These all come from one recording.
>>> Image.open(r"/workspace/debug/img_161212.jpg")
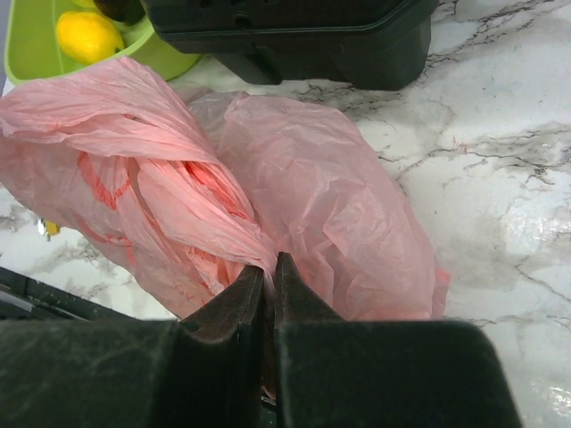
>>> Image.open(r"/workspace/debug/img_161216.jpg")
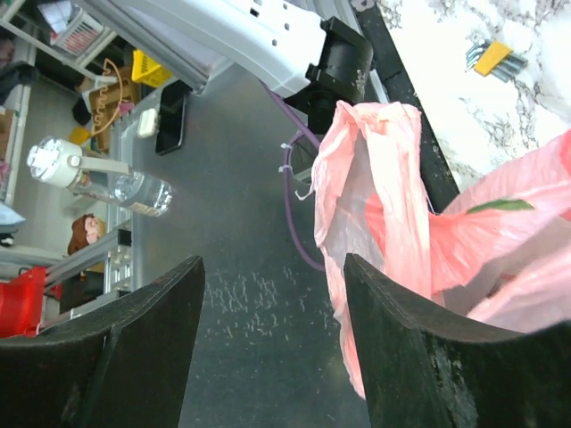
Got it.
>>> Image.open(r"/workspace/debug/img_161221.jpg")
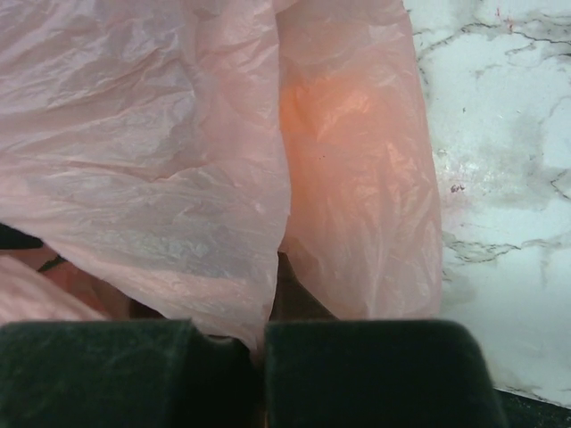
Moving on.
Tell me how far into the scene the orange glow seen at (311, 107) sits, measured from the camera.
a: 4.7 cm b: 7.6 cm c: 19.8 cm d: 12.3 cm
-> c
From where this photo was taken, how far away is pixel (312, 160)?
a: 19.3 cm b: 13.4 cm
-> a
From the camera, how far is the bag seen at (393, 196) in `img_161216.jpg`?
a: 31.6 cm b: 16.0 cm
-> b
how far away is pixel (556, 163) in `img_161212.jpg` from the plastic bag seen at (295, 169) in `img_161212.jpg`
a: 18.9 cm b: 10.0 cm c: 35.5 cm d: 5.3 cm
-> a
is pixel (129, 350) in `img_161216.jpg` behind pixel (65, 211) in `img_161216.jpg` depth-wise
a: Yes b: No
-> b
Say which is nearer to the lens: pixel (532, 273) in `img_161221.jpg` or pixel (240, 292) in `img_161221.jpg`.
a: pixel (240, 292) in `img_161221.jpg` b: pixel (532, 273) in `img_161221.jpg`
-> a
